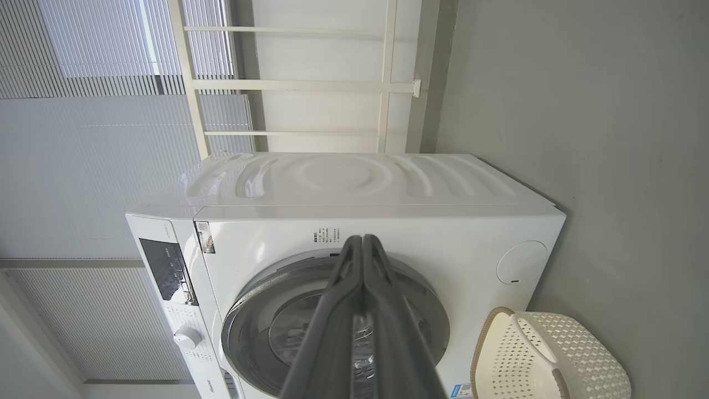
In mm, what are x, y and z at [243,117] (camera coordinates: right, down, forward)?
(-452, -340, 1124)

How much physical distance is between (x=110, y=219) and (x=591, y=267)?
1838mm

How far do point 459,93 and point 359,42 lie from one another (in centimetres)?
42.4

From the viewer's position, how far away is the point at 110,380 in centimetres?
183.5

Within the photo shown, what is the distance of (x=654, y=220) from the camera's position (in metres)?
0.356

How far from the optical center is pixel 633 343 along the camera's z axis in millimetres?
383

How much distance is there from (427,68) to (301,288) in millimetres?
945

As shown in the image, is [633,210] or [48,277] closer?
[633,210]

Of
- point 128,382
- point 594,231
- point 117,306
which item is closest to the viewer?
point 594,231

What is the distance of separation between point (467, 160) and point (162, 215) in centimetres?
66.7

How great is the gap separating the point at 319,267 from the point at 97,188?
4.661ft

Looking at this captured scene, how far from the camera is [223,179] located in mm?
571

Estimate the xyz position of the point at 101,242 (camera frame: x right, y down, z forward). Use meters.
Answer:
(-1.308, 0.220, 1.375)

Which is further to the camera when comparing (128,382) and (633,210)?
(128,382)

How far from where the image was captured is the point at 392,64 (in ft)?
3.503

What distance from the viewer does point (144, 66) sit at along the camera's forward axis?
1072mm

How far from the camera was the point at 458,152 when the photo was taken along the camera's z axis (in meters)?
0.961

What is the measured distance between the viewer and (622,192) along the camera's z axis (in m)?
0.400

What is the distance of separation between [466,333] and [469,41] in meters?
0.868

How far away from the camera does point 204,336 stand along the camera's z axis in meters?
0.571

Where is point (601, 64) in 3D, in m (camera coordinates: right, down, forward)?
(0.403, -0.220, 0.427)

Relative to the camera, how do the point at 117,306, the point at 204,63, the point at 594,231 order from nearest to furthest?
1. the point at 594,231
2. the point at 204,63
3. the point at 117,306

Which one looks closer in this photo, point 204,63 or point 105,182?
point 204,63
